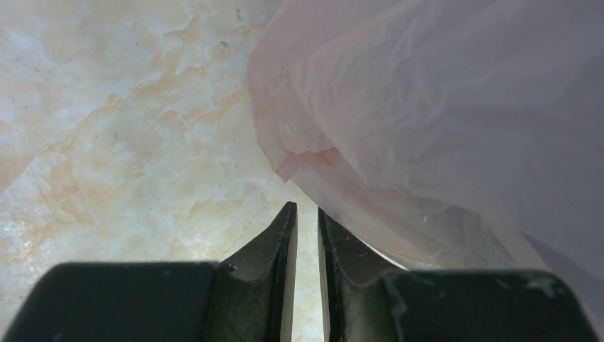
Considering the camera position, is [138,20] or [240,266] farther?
[138,20]

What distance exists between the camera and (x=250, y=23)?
23.9 cm

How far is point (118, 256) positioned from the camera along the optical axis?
212 mm

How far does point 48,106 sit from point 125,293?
8.70 inches

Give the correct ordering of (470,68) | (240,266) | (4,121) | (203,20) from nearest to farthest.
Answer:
(240,266) < (470,68) < (4,121) < (203,20)

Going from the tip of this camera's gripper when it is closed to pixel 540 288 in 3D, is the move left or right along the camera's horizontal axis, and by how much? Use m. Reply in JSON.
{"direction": "right", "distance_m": 0.027}

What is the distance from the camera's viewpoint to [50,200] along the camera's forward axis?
195 mm

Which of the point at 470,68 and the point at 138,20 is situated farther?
the point at 138,20

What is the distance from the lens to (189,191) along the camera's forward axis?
0.229 meters

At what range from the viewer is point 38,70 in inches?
7.45

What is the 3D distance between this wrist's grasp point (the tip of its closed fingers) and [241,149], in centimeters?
11.3

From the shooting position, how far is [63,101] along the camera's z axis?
195 millimetres

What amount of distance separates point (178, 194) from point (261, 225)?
0.068 metres

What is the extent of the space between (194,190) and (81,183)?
71 mm

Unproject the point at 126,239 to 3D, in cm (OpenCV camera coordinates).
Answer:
(-12.6, 4.8, 21.4)

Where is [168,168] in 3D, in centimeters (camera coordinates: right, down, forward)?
(-10.0, -0.2, 22.2)

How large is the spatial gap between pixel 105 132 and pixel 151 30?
0.251 feet

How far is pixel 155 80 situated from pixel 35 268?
0.144m

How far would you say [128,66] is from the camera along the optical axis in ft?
0.683

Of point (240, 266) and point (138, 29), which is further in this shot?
point (138, 29)

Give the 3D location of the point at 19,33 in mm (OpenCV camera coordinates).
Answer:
(-174, -83, 185)

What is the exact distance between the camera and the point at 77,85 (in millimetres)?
198

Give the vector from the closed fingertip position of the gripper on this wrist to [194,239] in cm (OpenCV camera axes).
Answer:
(-8.5, 3.3, 8.3)

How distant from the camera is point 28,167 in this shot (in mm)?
190

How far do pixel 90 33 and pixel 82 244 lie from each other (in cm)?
13.9

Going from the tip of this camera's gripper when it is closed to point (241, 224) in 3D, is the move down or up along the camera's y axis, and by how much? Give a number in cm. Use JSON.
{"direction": "down", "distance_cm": 2.4}

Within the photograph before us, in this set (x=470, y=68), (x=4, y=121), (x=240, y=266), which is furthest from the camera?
(x=4, y=121)
